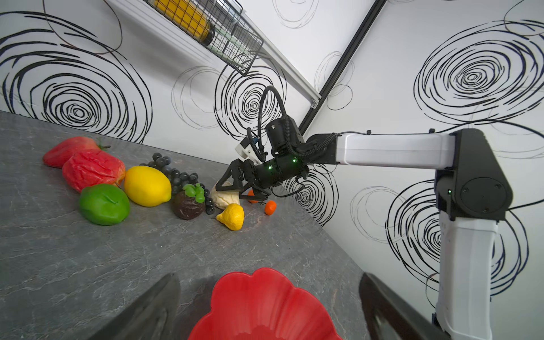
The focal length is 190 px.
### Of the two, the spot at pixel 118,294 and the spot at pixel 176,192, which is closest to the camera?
That would be the spot at pixel 118,294.

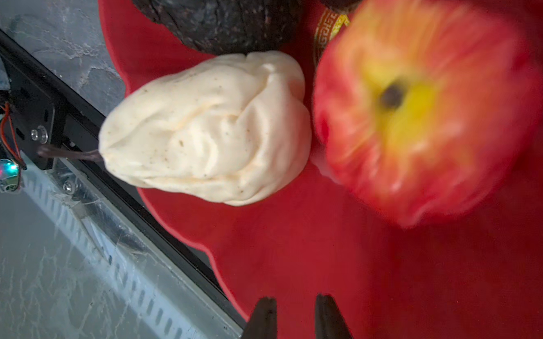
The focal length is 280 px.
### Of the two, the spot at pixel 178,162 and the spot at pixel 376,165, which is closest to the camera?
That would be the spot at pixel 376,165.

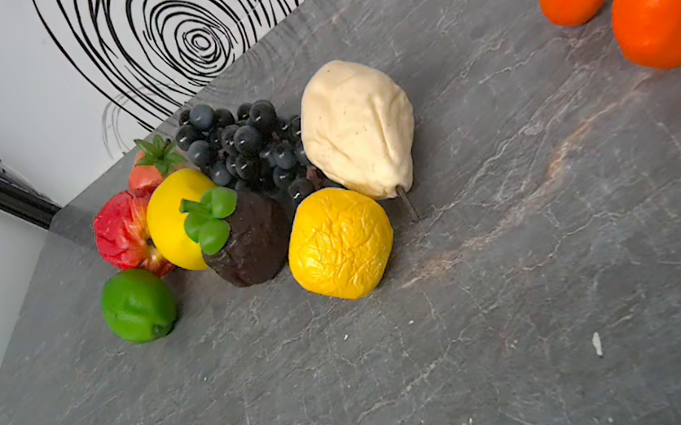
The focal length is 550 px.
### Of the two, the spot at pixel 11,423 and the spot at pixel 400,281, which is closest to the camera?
That would be the spot at pixel 400,281.

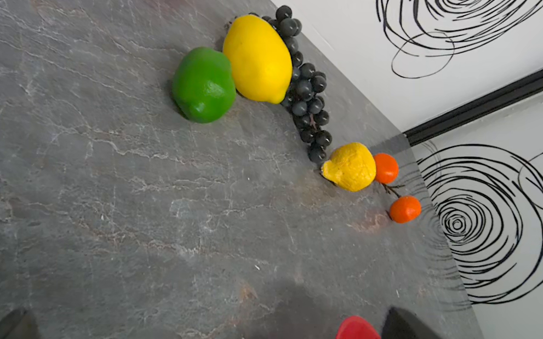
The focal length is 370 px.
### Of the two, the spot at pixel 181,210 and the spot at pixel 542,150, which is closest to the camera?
That would be the spot at pixel 181,210.

